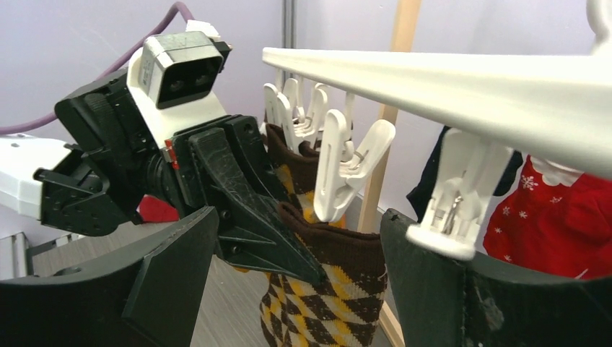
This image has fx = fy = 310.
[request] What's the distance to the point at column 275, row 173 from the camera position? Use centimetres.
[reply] 22.5 centimetres.
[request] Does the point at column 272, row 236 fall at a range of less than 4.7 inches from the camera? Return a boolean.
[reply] False
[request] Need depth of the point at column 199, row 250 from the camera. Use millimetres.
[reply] 126 millimetres.
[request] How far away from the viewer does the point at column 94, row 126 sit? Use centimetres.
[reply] 23.5 centimetres.
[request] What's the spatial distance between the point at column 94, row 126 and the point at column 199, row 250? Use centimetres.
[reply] 17.3 centimetres.
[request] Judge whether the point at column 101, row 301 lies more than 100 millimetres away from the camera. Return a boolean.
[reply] False
